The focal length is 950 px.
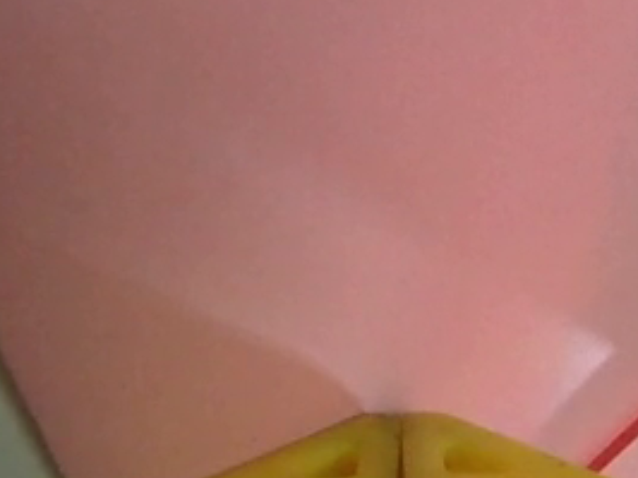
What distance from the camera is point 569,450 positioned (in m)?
0.120

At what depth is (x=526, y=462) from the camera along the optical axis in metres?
0.081

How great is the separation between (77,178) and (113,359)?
0.014m

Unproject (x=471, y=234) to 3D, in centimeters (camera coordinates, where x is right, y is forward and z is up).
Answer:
(1.5, 9.1, 0.1)

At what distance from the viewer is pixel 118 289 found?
0.068 meters

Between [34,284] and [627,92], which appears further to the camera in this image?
[627,92]

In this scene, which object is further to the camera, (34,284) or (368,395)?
(368,395)

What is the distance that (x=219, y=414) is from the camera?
0.079m

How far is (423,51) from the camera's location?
0.078 metres

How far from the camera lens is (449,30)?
7.9 centimetres

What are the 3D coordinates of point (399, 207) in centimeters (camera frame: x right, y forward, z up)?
(0.7, 8.3, 0.3)

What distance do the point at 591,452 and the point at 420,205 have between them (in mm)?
56

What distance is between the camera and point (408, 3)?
0.245 ft

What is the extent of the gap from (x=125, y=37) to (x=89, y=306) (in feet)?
0.062

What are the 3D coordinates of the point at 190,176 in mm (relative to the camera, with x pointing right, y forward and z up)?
(-9, 68, 5)

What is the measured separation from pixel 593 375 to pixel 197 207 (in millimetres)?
67

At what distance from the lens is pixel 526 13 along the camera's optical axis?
0.276ft

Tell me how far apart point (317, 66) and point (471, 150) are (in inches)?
0.83

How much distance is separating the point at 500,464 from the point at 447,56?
0.114 feet

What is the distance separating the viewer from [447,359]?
96 mm
